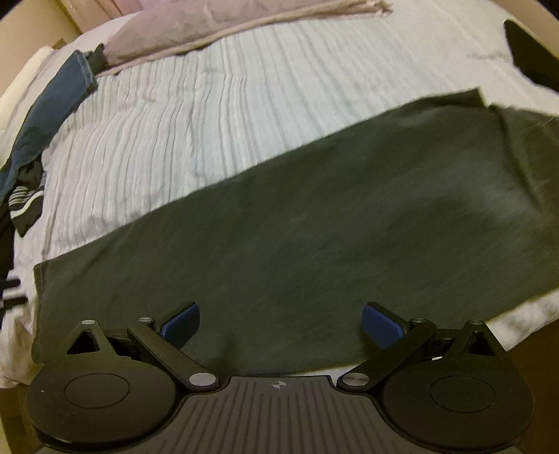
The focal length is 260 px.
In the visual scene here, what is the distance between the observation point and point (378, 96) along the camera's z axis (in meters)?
0.28

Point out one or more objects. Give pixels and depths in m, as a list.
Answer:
- dark grey trousers (314,238): 0.225 m
- pinkish pillow (217,21): 0.426 m
- bed (217,115): 0.321 m

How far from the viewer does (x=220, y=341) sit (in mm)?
207

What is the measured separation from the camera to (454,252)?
0.19m

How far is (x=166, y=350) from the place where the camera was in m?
0.07

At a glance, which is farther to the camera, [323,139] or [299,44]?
[299,44]

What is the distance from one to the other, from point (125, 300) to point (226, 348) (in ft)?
0.42

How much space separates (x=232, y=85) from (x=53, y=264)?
379 mm

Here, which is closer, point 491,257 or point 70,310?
point 491,257

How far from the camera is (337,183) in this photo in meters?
0.24

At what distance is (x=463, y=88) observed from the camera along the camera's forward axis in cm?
27.2

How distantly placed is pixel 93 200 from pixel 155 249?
0.531 ft

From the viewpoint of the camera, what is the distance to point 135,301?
0.24 metres

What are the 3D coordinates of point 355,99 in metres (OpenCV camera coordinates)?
(0.103, -0.172, 0.286)

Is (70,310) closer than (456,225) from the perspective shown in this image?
No

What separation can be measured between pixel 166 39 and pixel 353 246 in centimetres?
59.6

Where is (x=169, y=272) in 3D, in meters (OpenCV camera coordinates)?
(-0.103, 0.036, 0.246)

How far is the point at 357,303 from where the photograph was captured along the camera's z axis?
19.4cm
